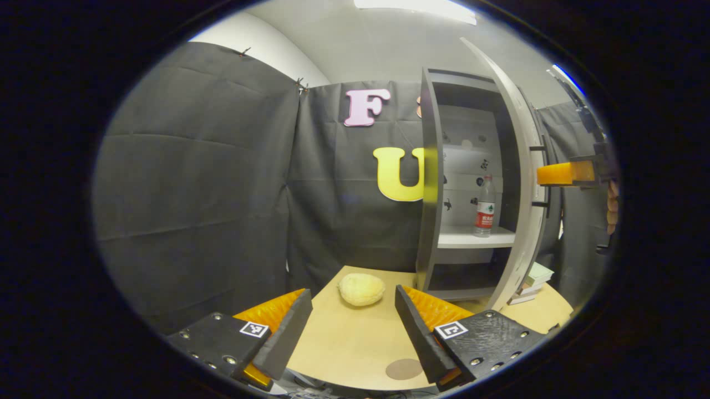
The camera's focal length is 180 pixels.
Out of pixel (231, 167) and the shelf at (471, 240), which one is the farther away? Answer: pixel (231, 167)
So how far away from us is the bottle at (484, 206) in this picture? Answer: around 0.474 m
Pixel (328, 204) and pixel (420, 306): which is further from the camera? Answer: pixel (328, 204)
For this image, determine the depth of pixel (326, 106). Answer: around 1.035 m
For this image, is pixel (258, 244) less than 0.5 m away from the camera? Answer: no
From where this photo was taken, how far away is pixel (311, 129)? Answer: around 1.017 m
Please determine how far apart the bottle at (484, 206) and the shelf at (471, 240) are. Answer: around 0.133 m
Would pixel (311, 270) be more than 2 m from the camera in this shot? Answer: no
